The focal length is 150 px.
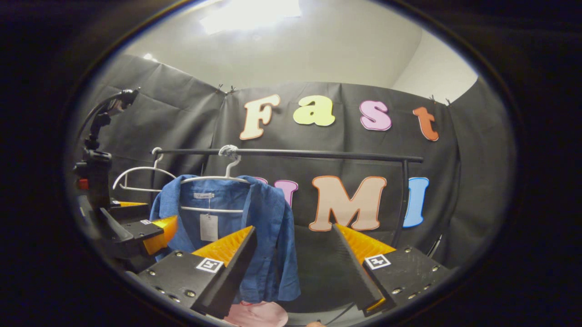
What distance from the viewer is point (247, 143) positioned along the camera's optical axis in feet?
2.71

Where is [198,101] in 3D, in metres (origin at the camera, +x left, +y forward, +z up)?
(0.663, 0.770, 0.528)

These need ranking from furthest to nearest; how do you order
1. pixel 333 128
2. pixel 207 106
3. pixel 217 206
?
pixel 207 106 > pixel 333 128 > pixel 217 206

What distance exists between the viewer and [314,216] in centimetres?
63.1

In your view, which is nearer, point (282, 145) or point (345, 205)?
point (345, 205)

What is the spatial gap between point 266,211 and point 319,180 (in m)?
0.32

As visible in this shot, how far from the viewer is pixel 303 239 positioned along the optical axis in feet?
2.03

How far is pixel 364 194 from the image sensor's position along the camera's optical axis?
593 mm

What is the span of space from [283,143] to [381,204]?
2.018 feet

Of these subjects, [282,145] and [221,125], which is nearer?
[282,145]

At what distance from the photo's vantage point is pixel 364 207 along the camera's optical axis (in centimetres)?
58.3

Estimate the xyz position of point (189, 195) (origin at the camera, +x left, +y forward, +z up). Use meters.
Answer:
(0.261, 0.294, -0.080)

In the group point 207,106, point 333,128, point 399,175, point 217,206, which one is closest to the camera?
point 217,206

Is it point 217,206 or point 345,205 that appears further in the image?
point 345,205

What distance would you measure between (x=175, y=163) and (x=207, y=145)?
0.26m

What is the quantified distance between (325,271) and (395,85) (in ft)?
5.85

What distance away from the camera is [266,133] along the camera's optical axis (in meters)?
0.81

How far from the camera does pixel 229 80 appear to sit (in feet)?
3.58

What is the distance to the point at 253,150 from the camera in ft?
1.14

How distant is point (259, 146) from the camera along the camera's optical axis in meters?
0.80

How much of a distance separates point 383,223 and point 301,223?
0.40 m

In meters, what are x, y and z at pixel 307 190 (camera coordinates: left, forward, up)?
(-0.070, 0.664, -0.126)

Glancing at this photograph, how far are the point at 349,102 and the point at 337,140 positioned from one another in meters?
0.33
